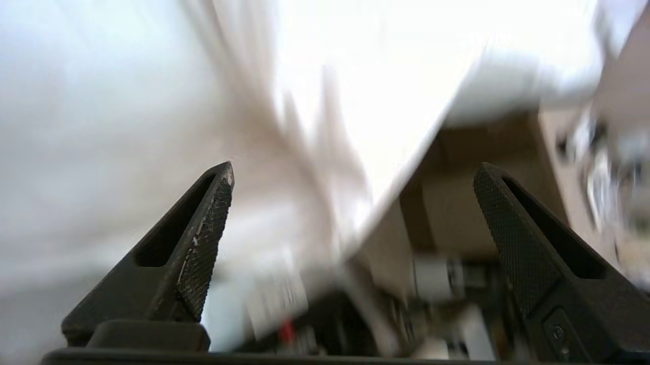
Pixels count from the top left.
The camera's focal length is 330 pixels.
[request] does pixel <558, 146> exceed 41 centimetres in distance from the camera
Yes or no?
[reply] Yes
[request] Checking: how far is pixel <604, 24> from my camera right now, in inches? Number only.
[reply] 30.7
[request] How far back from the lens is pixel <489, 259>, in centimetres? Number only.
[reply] 92.6
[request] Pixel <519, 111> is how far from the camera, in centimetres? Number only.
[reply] 70.8
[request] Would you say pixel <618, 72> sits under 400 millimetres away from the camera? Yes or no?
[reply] No
